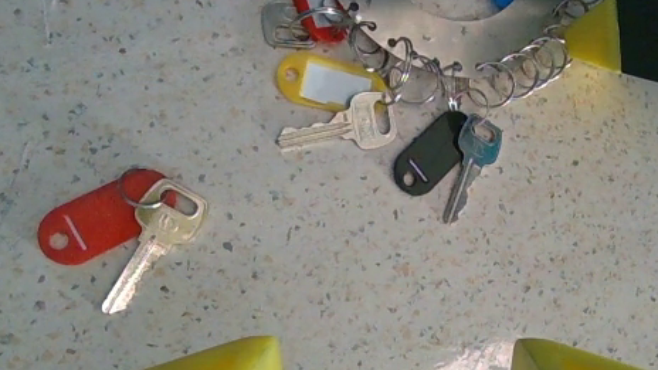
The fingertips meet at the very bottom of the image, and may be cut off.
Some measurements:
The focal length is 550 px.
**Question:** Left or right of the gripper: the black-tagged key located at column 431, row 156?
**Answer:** right

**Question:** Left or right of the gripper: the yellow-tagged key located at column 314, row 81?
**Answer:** left

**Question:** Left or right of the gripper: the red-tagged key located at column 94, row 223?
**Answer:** left

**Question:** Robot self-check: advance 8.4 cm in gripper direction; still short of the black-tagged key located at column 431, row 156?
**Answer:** yes

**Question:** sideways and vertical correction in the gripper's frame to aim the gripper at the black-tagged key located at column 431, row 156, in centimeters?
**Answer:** 1.5 cm right and 3.9 cm down

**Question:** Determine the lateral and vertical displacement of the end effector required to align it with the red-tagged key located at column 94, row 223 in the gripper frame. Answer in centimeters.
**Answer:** 11.0 cm left and 3.8 cm down

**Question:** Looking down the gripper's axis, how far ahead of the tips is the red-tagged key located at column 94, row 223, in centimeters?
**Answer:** around 9.8 cm

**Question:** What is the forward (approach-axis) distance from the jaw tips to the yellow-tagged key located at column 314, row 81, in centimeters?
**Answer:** around 15.8 cm

